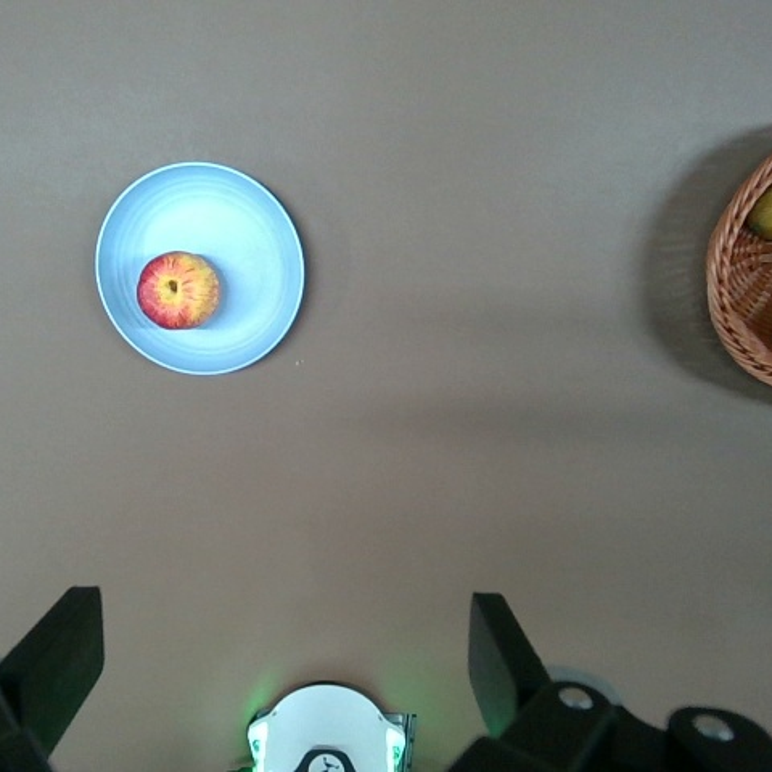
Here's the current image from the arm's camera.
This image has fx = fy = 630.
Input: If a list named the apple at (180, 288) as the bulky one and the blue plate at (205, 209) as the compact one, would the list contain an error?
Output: yes
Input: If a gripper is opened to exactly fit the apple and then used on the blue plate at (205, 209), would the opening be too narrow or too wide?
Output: too narrow
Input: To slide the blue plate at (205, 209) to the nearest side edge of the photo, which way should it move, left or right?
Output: left
